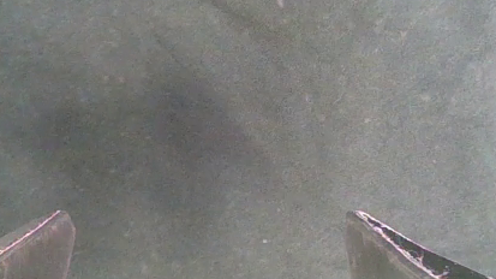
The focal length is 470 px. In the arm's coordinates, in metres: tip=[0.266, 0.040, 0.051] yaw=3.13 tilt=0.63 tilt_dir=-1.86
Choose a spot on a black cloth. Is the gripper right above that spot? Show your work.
Black cloth: pixel (209, 53)
Going straight down, the gripper lands at: (189, 179)
Gap right in the image ≈ 0.007 m
Gap up in the image ≈ 0.050 m
Image right, in the arm's axes = (cos(yaw), sin(yaw)) = (cos(3.13), sin(3.13)) = (-1.000, 0.012)
Image up, in the arm's axes = (-sin(yaw), cos(yaw)) = (-0.012, -1.000)
Move = gap right × image right + gap up × image up = 0.007 × (-1.000, 0.012) + 0.050 × (-0.012, -1.000) = (-0.008, -0.050) m
Target = tip + move = (0.266, 0.040) + (-0.008, -0.050) = (0.258, -0.010) m
Length of the move = √((-0.008)² + (-0.050)²) = 0.051 m
Lined up (within 0.02 m)? 0.051 ≥ 0.02, so no
